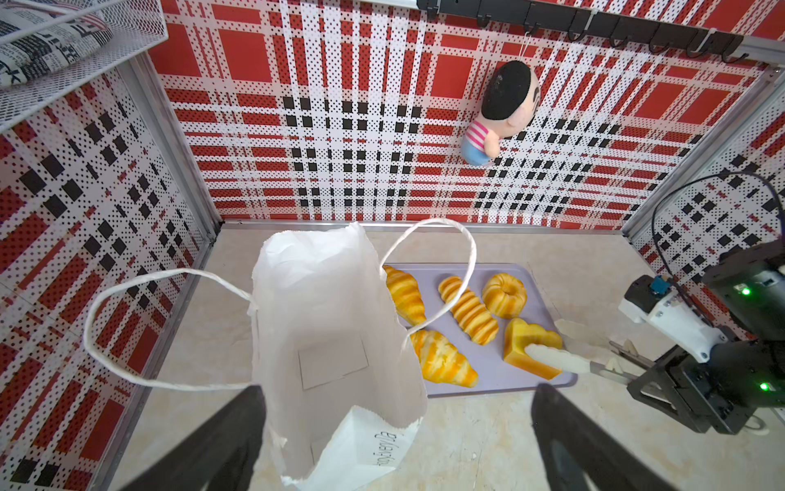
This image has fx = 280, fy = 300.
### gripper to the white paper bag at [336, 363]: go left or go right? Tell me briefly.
Should be left.

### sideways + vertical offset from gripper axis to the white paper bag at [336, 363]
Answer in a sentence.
Move the gripper 4.1 in to the left and 11.9 in down.

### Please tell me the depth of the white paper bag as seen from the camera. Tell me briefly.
The white paper bag sits about 18.8 in away.

